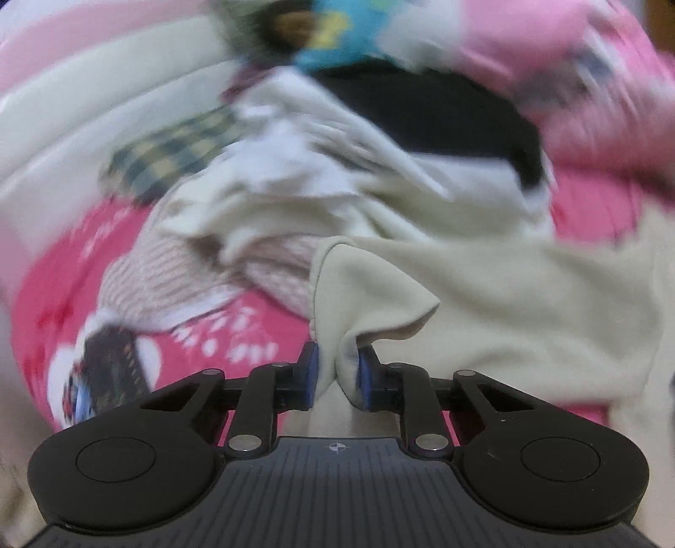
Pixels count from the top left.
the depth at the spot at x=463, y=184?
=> About 23.3 centimeters.
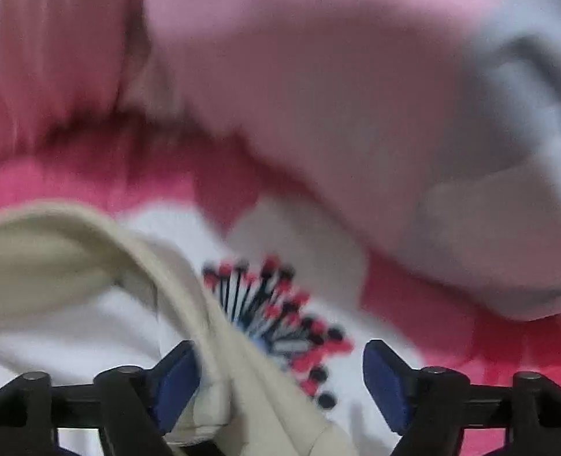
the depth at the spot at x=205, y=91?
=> About 22.0 centimeters.
